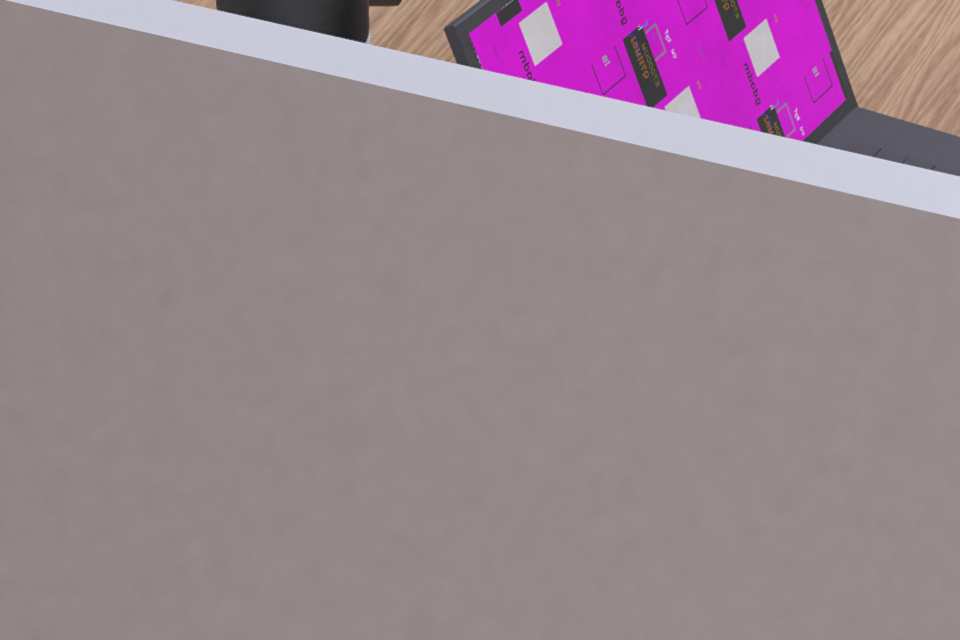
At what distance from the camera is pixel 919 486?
82.3cm

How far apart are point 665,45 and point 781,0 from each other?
0.133 metres

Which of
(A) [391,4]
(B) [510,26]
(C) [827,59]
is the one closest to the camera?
(B) [510,26]

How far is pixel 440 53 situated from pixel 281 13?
0.363 metres

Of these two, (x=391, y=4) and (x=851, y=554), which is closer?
(x=851, y=554)

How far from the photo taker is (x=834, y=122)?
1.931 metres

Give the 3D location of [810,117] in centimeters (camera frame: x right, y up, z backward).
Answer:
(21.0, 12.9, -190.9)

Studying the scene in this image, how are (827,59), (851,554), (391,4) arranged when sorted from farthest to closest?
(827,59) > (391,4) > (851,554)

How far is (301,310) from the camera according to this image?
0.887 metres

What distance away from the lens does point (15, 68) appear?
88.6 centimetres

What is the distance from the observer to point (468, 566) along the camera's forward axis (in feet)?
2.993

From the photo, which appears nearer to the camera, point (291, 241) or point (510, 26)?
point (291, 241)

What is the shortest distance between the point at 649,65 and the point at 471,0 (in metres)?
0.349

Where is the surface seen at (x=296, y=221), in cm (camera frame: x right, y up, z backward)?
(-5.3, 2.9, -87.0)

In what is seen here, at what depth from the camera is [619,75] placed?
175.4 centimetres

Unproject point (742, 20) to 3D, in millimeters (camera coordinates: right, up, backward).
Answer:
(162, 185, -1857)

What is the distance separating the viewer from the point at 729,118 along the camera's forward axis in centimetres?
183.9

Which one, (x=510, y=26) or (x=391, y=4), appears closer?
(x=510, y=26)

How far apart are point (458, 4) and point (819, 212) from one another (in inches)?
52.18

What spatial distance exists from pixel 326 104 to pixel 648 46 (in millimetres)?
952

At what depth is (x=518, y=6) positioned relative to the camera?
5.529ft

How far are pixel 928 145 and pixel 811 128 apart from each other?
7.6 cm

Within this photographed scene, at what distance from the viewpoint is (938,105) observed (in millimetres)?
1978
